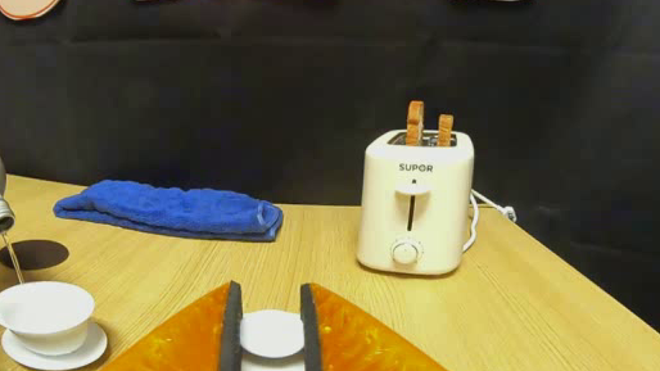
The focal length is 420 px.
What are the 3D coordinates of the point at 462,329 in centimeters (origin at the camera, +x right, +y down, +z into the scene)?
(12.2, 15.1, 33.8)

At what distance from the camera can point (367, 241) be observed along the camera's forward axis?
0.459 meters

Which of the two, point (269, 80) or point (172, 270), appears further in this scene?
point (269, 80)

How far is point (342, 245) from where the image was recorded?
1.790 feet

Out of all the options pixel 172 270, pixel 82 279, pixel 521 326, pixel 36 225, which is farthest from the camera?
pixel 36 225

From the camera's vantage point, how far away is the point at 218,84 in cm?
61.1

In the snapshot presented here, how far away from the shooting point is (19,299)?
0.771 feet

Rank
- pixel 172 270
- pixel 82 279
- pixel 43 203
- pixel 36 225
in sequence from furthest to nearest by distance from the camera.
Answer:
pixel 43 203 → pixel 36 225 → pixel 172 270 → pixel 82 279

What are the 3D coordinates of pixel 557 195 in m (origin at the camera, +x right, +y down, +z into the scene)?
(0.377, 0.038, 0.605)

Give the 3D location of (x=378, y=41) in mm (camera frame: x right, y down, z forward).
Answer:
(75, -231, 557)

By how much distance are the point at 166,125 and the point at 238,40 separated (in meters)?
0.208

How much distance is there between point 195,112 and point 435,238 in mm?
440

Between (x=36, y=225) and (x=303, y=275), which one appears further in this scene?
(x=36, y=225)

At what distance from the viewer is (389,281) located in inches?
17.32

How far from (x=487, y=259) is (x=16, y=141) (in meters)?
0.890

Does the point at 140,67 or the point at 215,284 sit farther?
the point at 140,67

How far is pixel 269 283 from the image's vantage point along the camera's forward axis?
0.442 m

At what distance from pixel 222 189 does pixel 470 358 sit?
521mm

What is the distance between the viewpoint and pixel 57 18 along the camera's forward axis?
0.585m

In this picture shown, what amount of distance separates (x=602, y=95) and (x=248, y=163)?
23.25 inches

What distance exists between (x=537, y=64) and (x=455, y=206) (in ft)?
1.003

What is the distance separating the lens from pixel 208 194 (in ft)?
2.190

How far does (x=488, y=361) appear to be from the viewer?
0.937 ft
